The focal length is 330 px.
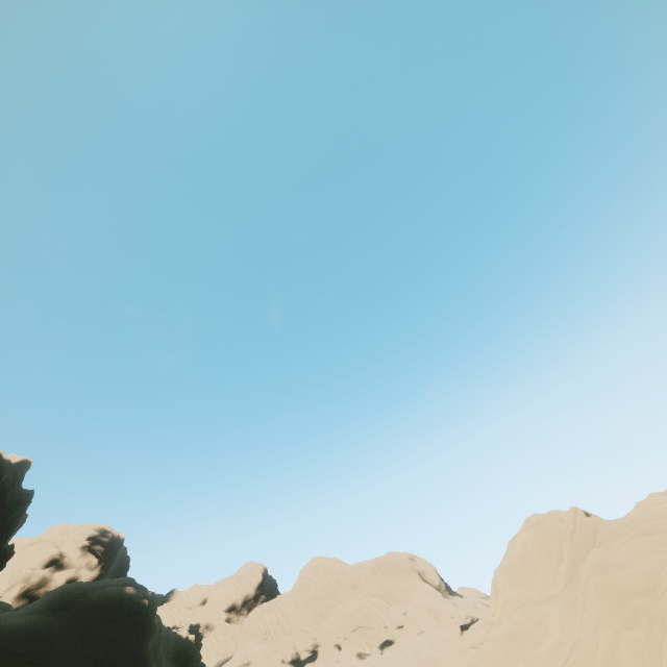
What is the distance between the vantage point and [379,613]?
63719 millimetres

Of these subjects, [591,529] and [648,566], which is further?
[591,529]

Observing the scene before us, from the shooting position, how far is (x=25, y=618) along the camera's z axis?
30.7 metres

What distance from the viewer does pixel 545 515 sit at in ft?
70.4

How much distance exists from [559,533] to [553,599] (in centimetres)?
359

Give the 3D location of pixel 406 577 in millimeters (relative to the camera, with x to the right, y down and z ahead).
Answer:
(15381, 51159, 69812)

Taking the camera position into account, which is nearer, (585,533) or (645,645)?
(645,645)

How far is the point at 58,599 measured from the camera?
1324 inches

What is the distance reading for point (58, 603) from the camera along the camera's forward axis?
109 ft

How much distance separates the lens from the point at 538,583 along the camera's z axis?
20.3 metres

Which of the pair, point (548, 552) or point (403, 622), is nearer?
point (548, 552)

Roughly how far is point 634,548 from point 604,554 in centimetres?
115

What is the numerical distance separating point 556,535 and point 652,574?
26.5 ft

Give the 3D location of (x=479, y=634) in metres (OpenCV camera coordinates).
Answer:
(9.51, 19.52, 21.66)

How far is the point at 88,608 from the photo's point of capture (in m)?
32.1

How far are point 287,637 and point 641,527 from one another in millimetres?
80577

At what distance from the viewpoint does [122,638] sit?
29641mm

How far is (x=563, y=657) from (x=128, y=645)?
34263 mm

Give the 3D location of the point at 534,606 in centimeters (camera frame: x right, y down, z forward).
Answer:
(1120, 1522, 1862)

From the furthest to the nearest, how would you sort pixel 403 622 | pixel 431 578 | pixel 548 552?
pixel 431 578
pixel 403 622
pixel 548 552

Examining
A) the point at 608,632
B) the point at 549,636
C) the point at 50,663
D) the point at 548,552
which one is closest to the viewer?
the point at 608,632

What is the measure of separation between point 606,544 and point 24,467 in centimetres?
6580

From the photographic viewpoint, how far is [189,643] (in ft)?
153
